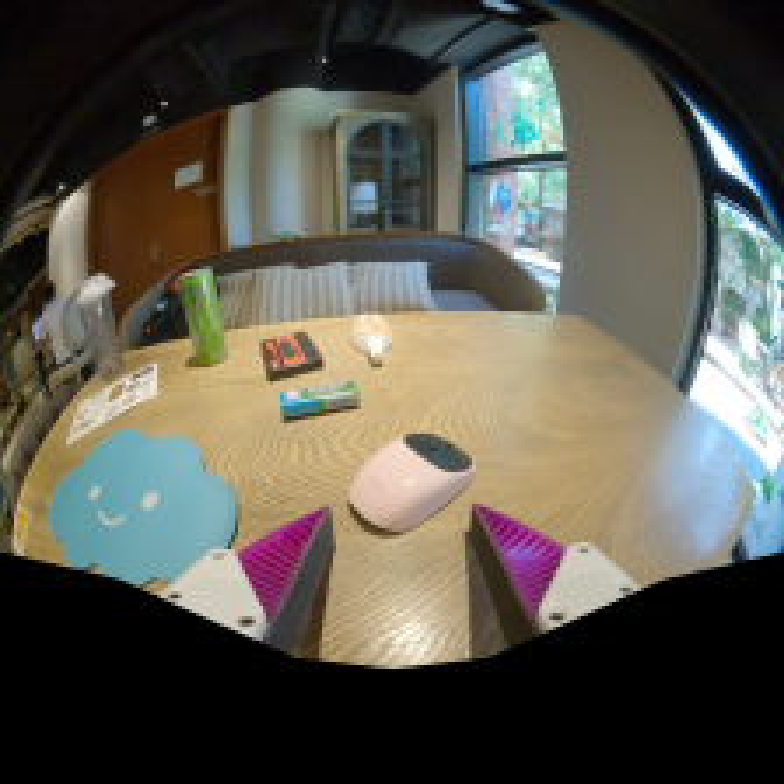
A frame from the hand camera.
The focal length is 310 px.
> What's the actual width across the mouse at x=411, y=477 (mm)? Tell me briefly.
Looks like 59 millimetres.
